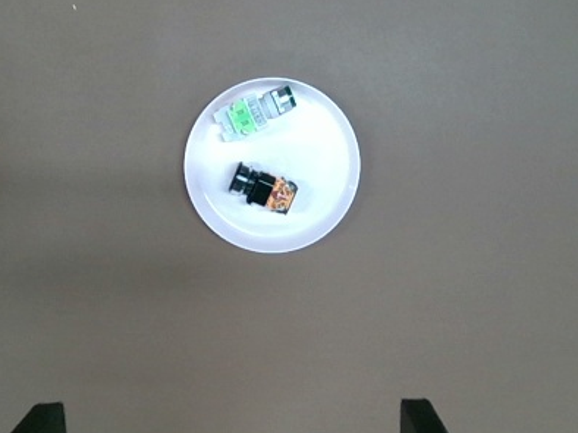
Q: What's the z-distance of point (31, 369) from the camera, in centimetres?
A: 63.5 centimetres
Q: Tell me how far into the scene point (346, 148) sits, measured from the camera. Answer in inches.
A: 23.7 inches
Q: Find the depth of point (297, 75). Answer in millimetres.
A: 594 millimetres
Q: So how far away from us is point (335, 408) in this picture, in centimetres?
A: 66.3 centimetres
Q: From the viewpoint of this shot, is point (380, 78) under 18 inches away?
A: no
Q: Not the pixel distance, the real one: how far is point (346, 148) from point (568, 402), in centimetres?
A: 40.1 centimetres
